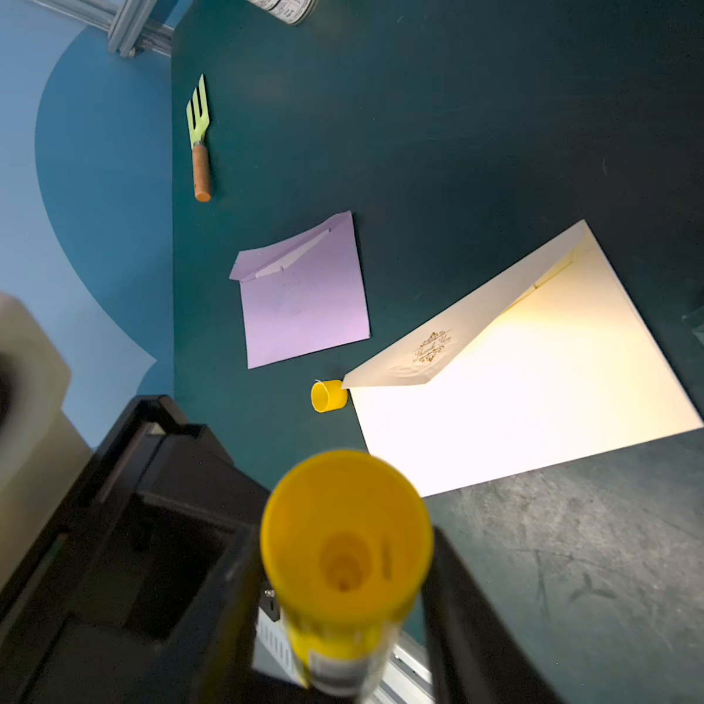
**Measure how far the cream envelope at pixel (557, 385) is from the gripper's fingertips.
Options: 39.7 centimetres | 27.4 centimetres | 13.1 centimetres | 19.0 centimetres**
19.0 centimetres

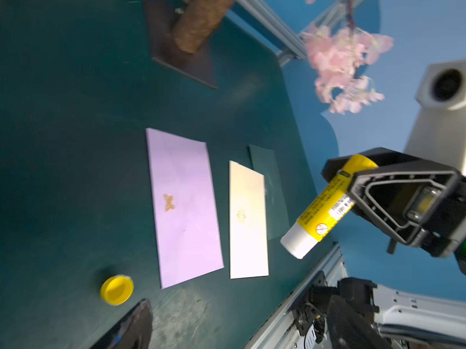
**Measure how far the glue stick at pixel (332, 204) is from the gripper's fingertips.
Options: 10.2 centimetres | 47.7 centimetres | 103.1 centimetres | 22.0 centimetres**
10.2 centimetres

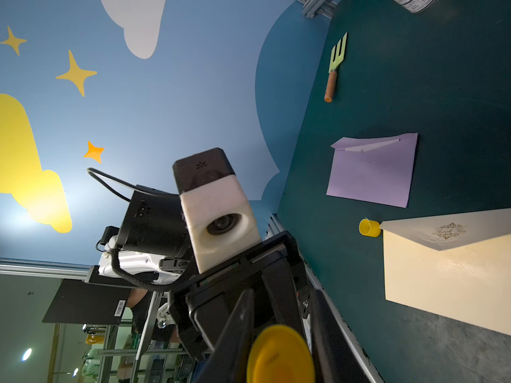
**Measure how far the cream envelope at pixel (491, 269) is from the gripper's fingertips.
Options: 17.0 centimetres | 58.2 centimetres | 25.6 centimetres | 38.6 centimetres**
25.6 centimetres

